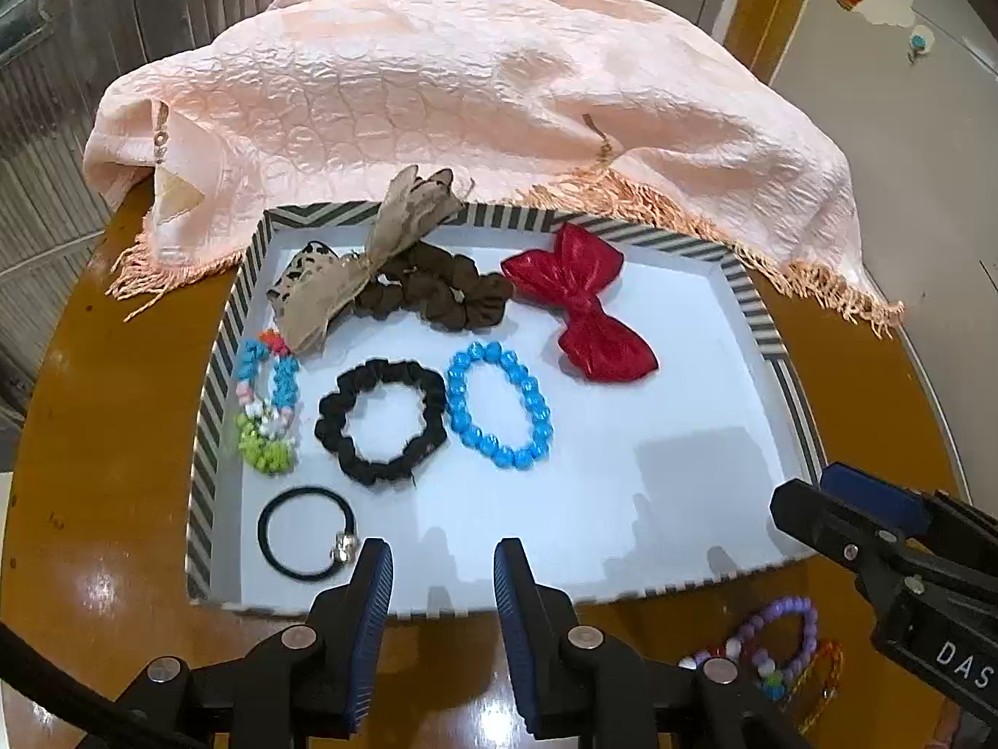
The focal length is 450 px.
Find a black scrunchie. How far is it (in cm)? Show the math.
Position in the image: (377, 372)
Edges: (339, 464), (429, 369)
Apparent span = sqrt((429 - 339)^2 + (464 - 369)^2) = 131 px
Physical span ≈ 6.3 cm
Depth = focal length * physical span / apparent span = 450 * 6.3 / 131 = 21.6 cm
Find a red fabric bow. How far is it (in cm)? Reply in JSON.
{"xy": [569, 276], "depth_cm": 24.9}
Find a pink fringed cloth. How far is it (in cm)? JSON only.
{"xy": [495, 63], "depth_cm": 24.6}
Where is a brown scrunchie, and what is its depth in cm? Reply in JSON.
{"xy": [426, 279], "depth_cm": 22.7}
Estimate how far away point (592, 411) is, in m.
0.23
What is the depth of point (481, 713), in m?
0.17
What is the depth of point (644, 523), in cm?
20.9
